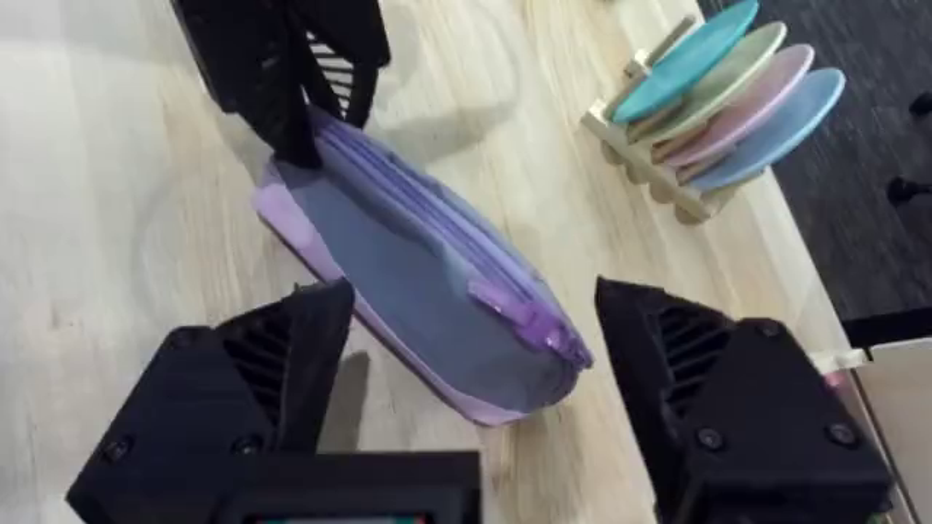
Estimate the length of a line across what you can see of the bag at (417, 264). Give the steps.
Actual size ≈ 17.8 cm
Opposite edges: (322, 169), (555, 402)
Apparent size = √((555 - 322)² + (402 - 169)²) = 330 px
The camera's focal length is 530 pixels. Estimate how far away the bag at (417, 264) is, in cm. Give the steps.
Depth = focal length · actual size / apparent size = 530 · 17.8 / 330 = 28.6 cm
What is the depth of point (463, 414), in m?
0.331
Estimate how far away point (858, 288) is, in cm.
157.8
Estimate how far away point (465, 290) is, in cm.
25.7
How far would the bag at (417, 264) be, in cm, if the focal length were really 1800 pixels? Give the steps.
Depth = focal length · actual size / apparent size = 1800 · 17.8 / 330 = 97.1 cm
